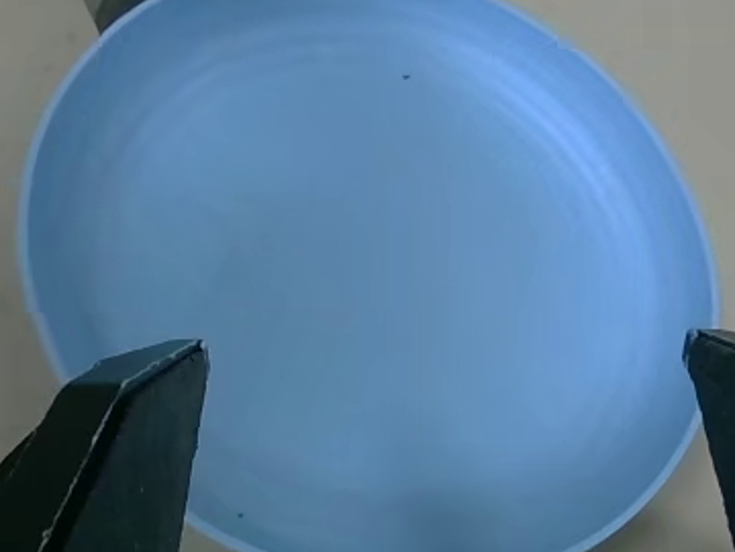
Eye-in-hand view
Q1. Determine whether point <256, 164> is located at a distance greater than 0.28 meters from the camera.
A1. Nope.

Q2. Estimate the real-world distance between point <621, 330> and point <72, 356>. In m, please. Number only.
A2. 0.148

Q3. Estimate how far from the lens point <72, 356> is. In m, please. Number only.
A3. 0.172

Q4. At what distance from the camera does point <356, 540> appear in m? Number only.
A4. 0.179

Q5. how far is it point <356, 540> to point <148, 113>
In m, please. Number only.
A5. 0.117

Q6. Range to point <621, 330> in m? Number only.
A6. 0.231

